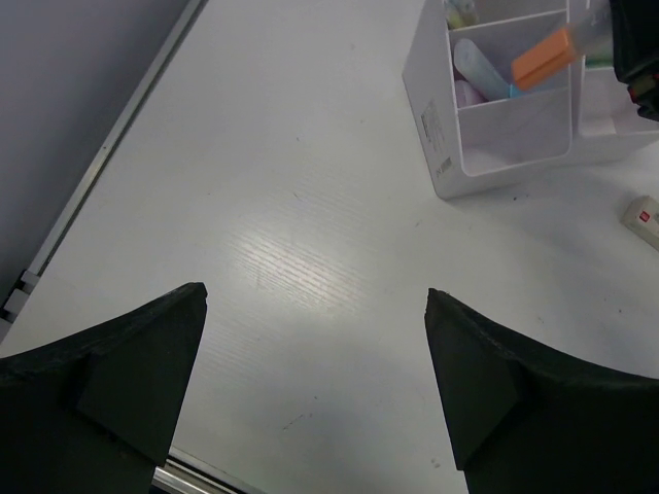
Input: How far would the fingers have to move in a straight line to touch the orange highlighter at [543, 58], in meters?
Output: 0.215 meters
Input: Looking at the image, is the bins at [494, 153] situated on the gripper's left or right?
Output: Right
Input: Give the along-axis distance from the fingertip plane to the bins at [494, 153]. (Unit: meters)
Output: 0.234 meters
